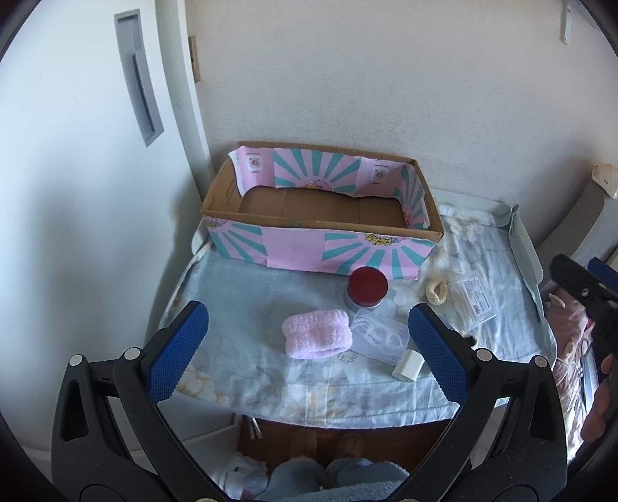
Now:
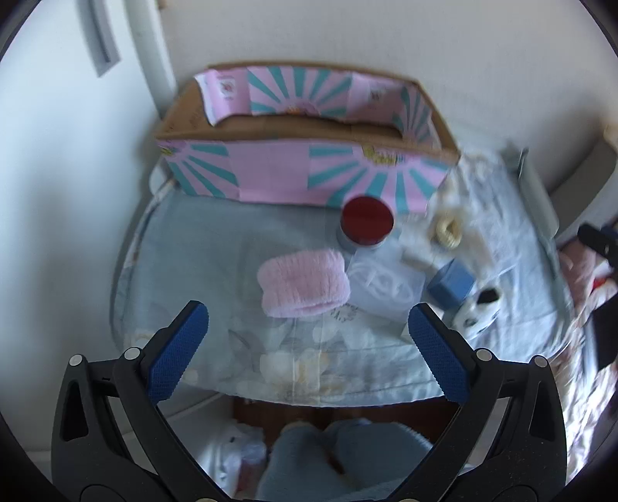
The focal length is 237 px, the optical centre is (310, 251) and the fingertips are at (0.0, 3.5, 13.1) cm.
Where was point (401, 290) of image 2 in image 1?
[392, 339]
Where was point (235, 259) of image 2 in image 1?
[263, 313]
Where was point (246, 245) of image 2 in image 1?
[271, 303]
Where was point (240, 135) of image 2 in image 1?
[272, 221]
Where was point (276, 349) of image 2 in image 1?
[294, 382]
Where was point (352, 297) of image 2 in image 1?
[353, 345]
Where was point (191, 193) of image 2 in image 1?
[225, 255]
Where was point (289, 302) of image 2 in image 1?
[307, 347]
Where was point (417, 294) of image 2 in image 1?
[405, 343]
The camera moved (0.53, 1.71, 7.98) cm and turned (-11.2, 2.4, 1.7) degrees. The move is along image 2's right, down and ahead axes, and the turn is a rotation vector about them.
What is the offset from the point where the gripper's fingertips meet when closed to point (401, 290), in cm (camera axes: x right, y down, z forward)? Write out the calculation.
Match in image 1: (392, 339)
Lens distortion: too large to triangulate
Depth ≈ 24.4 cm
Right of the camera ≈ 9.9 cm
Down from the camera ≈ 4.2 cm
From the fingertips = (right, down, depth) − fingertips = (9.9, 4.2, 24.4) − (0.0, 3.5, 13.1) = (9.9, 0.7, 11.3) cm
Between the fingers? no
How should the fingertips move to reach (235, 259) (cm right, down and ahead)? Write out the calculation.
Match in image 1: (263, 313)
Lens distortion: too large to triangulate
Depth ≈ 25.8 cm
Right of the camera ≈ -8.4 cm
Down from the camera ≈ 0.9 cm
From the fingertips = (right, down, depth) − fingertips = (-8.4, 0.9, 25.8) − (0.0, 3.5, 13.1) = (-8.4, -2.6, 12.7) cm
Between the fingers? no
